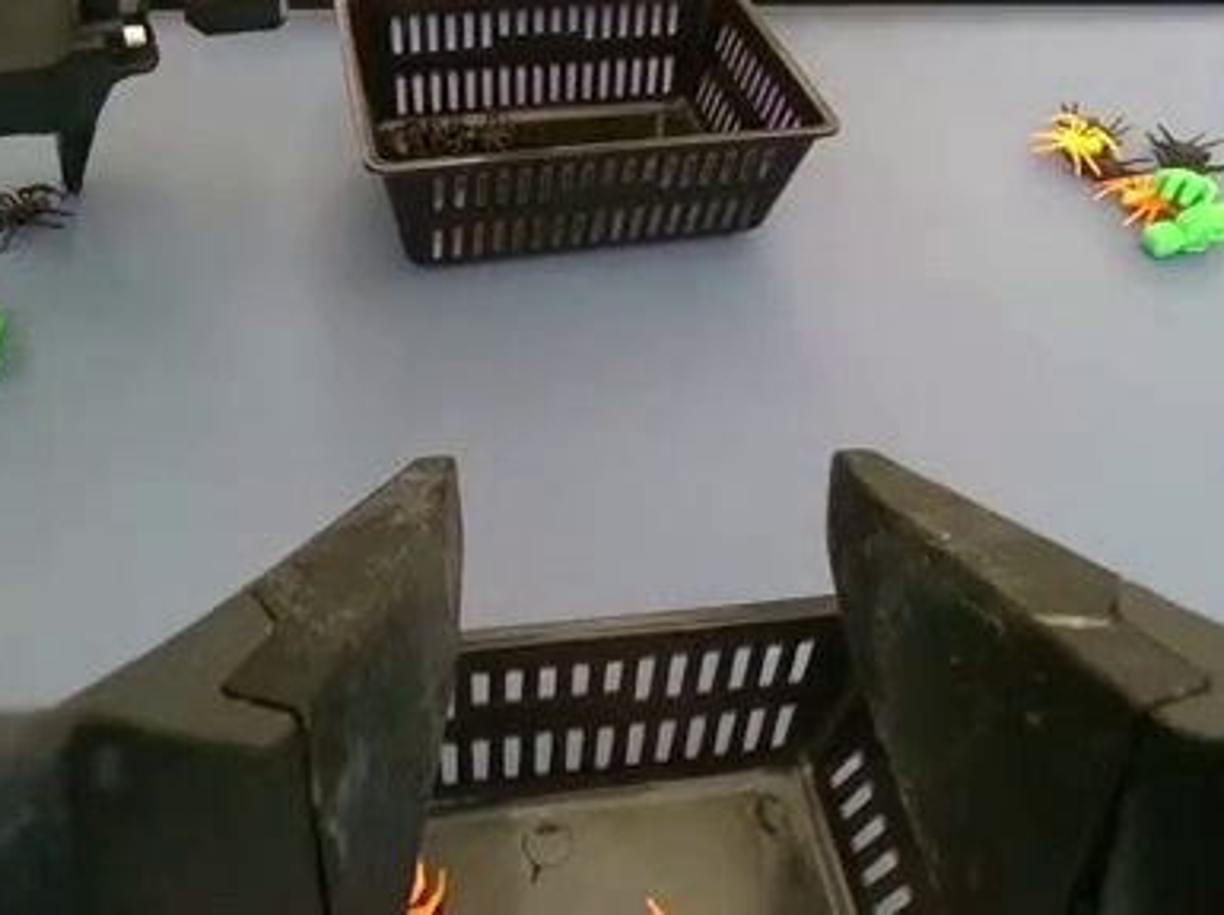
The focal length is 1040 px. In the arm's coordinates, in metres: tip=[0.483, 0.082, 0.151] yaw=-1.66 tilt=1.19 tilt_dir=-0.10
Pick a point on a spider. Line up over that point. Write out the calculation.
Spider: at (20, 214)
Going straight down, the gripper lands: below the image
Gap right in the image ≈ -0.191 m
Gap up in the image ≈ 0.231 m
Image right, in the arm's axes = (cos(yaw), sin(yaw)) = (cos(-1.66), sin(-1.66)) = (-0.089, -0.996)
Image up, in the arm's axes = (-sin(yaw), cos(yaw)) = (0.996, -0.089)
Move = gap right × image right + gap up × image up = -0.191 × (-0.089, -0.996) + 0.231 × (0.996, -0.089) = (0.247, 0.170) m
Target = tip + move = (0.483, 0.082) + (0.247, 0.170) = (0.730, 0.252) m
Length of the move = √(0.247² + 0.170²) = 0.300 m
Lined up already (within 0.02 m)? 0.300 ≥ 0.02, so no
